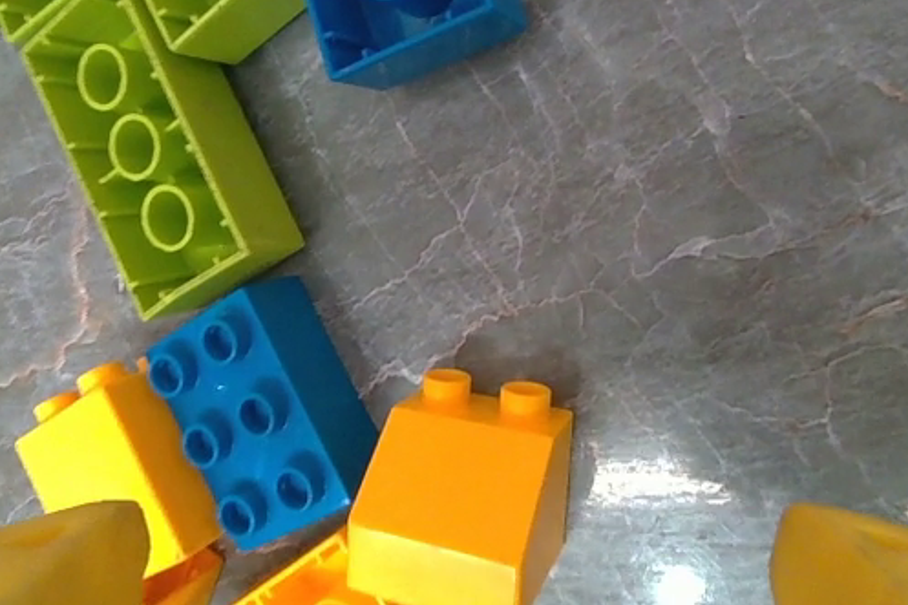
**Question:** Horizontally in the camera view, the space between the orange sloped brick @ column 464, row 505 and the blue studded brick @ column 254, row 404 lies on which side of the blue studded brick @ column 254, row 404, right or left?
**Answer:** Right.

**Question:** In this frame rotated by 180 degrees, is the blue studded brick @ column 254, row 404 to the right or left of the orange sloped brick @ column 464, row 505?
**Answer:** Right.

